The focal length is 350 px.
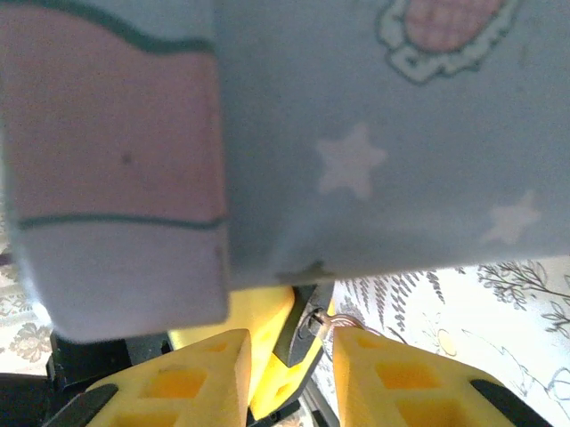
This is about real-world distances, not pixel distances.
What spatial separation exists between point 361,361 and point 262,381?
0.190 ft

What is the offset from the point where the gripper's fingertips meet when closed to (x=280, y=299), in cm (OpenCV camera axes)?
(-0.3, -1.2, 0.2)

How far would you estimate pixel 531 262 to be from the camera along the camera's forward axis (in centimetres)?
8.8

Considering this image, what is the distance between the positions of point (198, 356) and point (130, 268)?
0.134 ft

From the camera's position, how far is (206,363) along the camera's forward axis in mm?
72

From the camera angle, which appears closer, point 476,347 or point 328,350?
point 476,347

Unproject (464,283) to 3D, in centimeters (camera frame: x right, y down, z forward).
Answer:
(5.9, 2.3, 11.5)

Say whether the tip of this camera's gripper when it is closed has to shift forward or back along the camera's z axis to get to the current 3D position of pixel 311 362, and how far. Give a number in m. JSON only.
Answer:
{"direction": "forward", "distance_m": 0.036}

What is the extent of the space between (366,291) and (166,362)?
5.87 inches

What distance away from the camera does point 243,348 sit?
0.082 meters

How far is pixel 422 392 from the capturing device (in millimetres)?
60

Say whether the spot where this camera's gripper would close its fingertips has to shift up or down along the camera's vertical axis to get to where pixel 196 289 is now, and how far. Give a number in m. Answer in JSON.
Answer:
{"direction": "up", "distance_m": 0.026}

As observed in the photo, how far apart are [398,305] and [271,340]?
8.7cm

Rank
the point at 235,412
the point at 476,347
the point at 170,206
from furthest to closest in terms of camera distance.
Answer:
the point at 476,347
the point at 235,412
the point at 170,206

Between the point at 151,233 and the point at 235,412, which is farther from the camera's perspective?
the point at 235,412

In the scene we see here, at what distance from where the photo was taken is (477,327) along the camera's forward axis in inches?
4.45

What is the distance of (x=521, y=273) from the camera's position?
0.300 feet

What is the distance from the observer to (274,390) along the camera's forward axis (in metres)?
0.121

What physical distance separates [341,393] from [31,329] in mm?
711

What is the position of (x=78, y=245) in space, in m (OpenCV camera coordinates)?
(-0.024, 0.004, 0.039)

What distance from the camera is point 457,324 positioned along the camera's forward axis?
0.123 meters

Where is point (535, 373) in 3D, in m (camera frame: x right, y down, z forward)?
(0.068, 0.044, 0.094)

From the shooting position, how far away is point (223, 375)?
67 mm

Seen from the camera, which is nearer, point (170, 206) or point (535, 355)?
point (170, 206)

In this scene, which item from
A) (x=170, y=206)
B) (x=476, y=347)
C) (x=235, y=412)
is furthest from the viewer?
(x=476, y=347)

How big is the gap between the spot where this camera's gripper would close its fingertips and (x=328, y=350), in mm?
248
